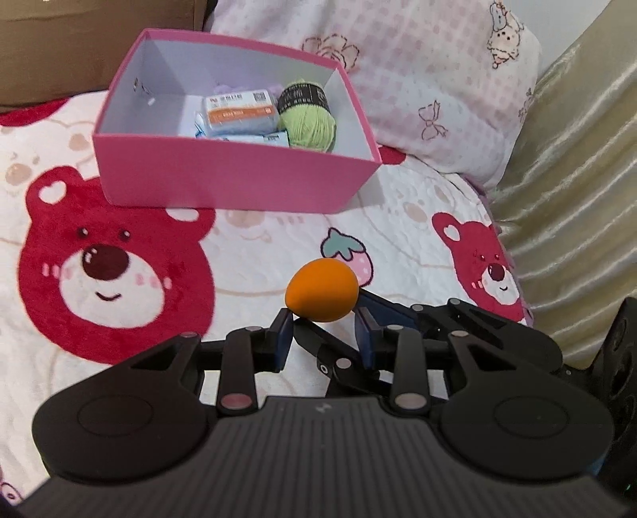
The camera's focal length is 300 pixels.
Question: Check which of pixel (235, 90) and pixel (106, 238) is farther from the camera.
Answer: pixel (235, 90)

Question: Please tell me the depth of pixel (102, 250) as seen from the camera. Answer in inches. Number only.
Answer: 9.4

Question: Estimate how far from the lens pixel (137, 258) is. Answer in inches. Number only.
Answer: 10.0

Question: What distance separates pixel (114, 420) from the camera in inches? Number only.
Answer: 1.8

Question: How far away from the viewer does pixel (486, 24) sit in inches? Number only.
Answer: 14.0

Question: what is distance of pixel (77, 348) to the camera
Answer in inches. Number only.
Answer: 7.2

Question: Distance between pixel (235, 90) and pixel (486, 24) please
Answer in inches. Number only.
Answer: 17.8

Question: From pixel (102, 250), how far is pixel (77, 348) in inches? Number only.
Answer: 4.0

